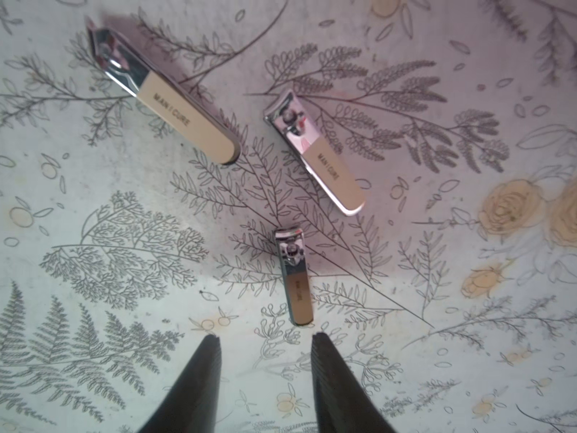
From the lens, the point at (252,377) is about 5.8 inches away.
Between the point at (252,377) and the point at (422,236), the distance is 4.8 inches.
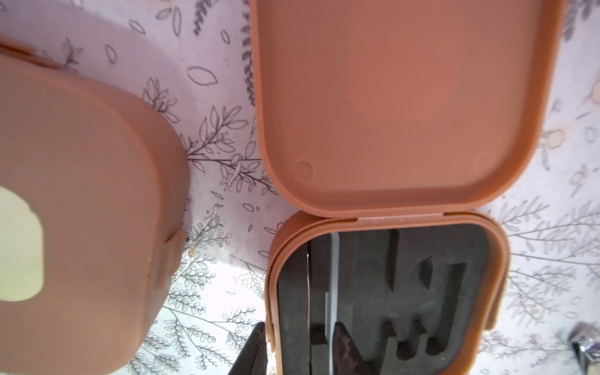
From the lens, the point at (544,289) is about 4.9 inches away.
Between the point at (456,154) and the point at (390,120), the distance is 1.2 inches.
